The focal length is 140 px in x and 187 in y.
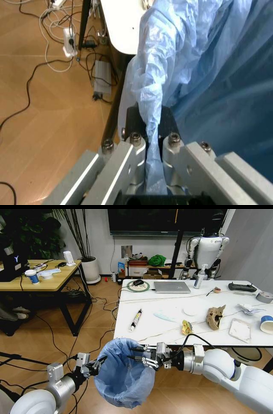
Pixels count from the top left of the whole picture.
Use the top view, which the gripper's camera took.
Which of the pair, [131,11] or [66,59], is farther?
[66,59]

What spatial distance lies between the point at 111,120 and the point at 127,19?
28.7 cm

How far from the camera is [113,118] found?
0.463 meters

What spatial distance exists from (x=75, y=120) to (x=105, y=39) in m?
0.672

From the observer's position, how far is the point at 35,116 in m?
0.873

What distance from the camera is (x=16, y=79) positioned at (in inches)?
36.64

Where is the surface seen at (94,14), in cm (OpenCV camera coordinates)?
(-45.2, -71.0, 148.4)

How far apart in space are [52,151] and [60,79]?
1.380 ft

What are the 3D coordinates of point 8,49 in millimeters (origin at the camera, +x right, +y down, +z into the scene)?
(-942, -296, 1009)

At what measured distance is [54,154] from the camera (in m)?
0.818

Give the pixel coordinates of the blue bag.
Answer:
(200, 64)

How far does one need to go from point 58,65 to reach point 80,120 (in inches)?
16.14

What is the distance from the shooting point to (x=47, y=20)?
4.109ft

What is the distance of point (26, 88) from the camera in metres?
0.925

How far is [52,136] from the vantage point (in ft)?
2.806

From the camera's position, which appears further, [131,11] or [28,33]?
[28,33]

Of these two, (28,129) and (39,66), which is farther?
(39,66)

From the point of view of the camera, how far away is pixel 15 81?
92.3 centimetres
